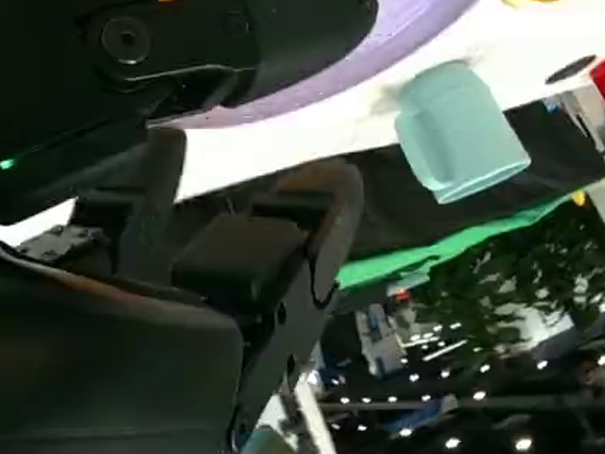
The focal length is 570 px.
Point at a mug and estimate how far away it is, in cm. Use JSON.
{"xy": [457, 138], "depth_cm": 42.7}
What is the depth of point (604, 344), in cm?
356.5
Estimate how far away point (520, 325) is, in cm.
367.8
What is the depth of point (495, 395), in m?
3.958
